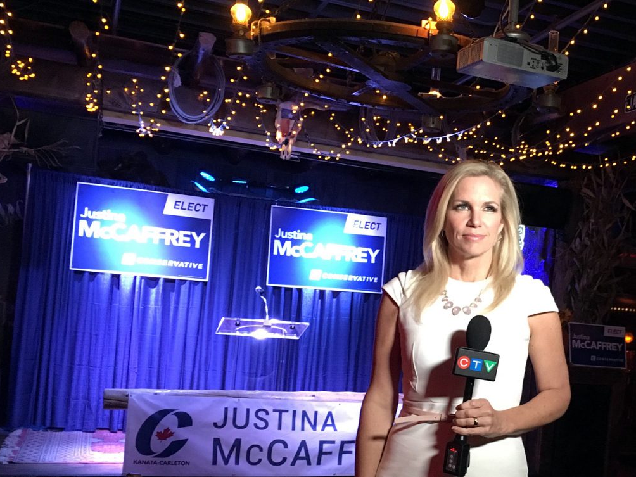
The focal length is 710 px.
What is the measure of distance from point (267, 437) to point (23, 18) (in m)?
3.41

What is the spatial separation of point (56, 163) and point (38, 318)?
63.0 inches

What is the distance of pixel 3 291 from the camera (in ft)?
21.2

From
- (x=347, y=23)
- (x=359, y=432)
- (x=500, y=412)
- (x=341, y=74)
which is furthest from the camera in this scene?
(x=341, y=74)

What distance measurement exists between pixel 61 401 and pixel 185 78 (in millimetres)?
3123

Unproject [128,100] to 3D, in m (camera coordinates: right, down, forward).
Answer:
(-1.48, -1.08, 5.56)

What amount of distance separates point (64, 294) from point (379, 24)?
180 inches

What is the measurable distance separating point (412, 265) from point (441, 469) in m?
6.26

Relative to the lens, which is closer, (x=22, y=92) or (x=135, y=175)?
(x=22, y=92)

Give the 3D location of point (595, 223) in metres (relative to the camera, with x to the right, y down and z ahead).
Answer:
(2.40, -0.13, 6.13)

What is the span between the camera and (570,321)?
5.93 meters

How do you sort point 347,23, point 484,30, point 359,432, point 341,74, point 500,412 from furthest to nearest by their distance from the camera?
point 341,74 > point 484,30 > point 347,23 > point 359,432 > point 500,412

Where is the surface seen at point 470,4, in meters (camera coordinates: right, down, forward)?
(0.67, -1.03, 3.11)

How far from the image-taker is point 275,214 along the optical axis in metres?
6.97

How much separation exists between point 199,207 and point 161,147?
0.69 m

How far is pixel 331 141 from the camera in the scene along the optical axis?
20.3 ft

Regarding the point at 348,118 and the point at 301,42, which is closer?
the point at 301,42

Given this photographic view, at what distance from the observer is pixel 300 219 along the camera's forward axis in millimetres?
6996

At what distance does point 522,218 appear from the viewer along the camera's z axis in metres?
6.60

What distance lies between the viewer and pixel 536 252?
6977mm

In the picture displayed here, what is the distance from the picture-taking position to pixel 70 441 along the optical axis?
6020 mm

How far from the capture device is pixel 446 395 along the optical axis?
4.49ft

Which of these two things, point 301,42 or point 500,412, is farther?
point 301,42
